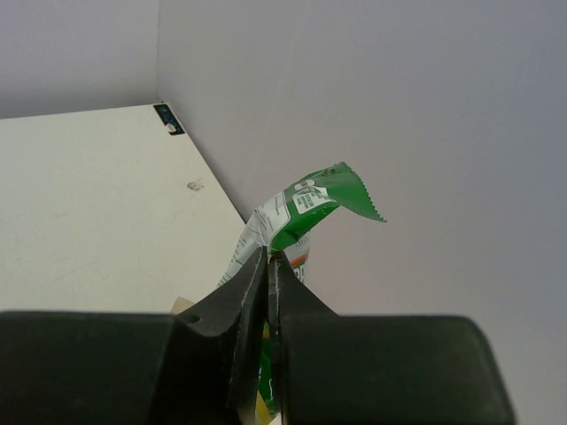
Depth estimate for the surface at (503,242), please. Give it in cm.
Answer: 31.3 centimetres.
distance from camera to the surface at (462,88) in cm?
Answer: 30.7 centimetres.
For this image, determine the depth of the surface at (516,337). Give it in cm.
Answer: 32.6 centimetres.
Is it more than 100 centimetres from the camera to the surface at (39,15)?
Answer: No.
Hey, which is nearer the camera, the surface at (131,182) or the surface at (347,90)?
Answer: The surface at (347,90).
